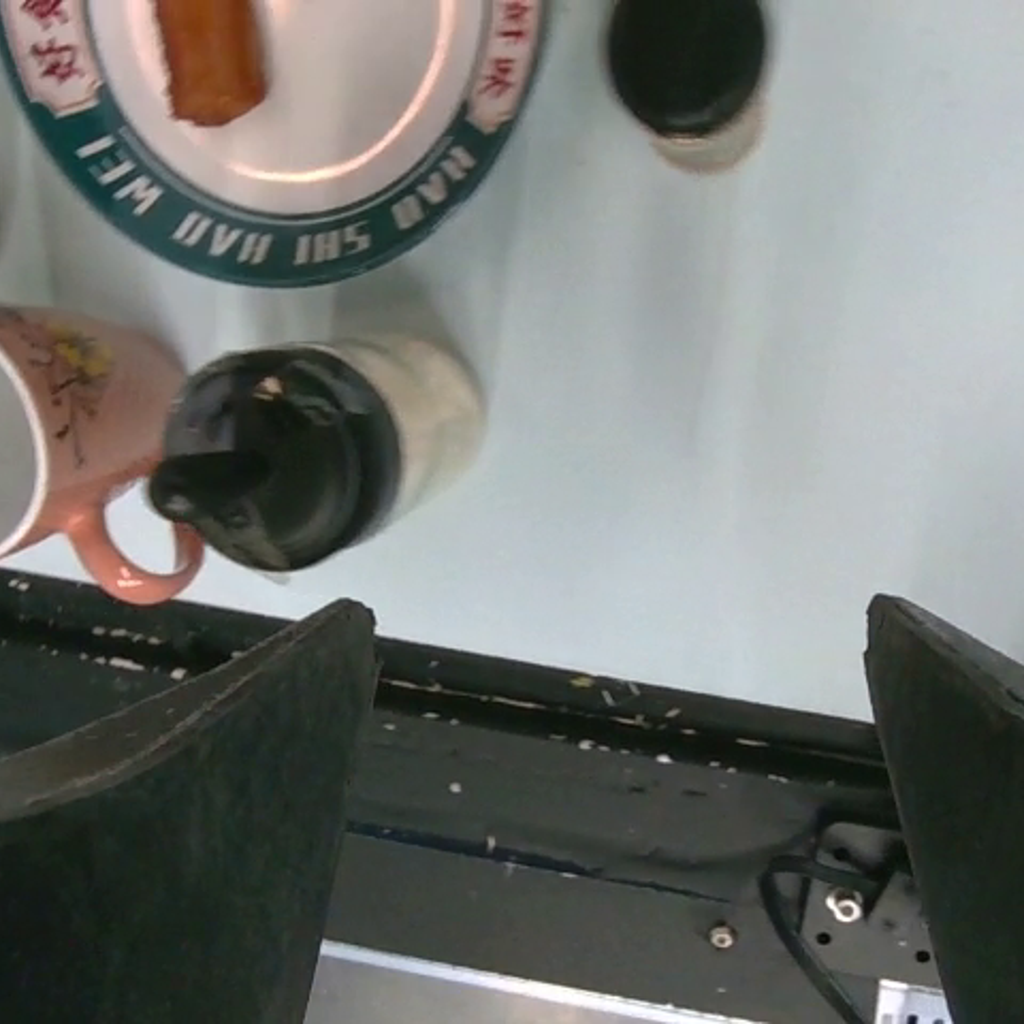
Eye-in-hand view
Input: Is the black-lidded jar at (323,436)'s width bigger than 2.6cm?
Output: yes
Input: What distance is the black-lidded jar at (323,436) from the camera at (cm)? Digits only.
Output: 24.3
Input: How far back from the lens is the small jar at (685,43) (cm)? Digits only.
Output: 21.7
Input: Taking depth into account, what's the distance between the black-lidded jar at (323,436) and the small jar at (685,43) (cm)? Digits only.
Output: 13.4
